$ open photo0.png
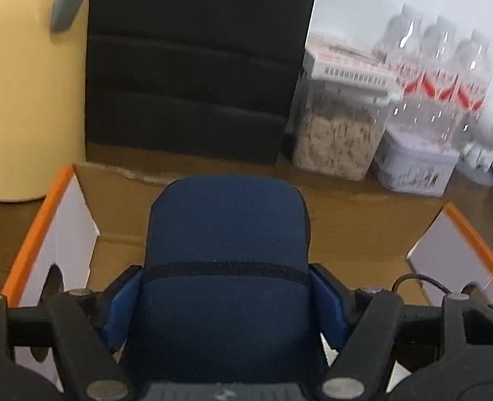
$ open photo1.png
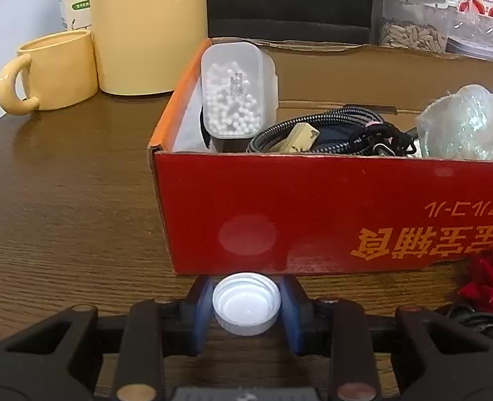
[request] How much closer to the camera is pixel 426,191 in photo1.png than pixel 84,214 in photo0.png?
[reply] 0.144 m
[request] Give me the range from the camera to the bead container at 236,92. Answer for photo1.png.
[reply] ~0.239 m
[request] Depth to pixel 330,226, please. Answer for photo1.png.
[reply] ~0.162 m
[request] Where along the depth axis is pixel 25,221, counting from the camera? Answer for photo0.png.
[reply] ~0.317 m
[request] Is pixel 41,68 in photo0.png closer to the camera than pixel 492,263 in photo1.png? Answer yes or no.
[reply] no
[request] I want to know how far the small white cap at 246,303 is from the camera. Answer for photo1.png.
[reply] ~0.131 m
